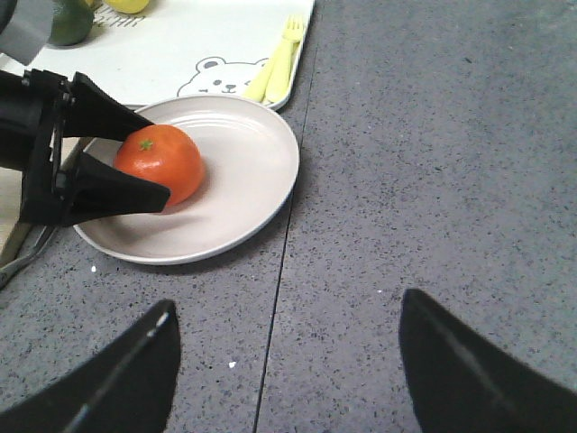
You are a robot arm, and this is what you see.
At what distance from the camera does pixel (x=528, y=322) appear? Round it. Around 29 cm
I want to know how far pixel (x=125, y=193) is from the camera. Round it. Around 30 cm
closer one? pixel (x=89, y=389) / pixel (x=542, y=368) Pixel (x=89, y=389)
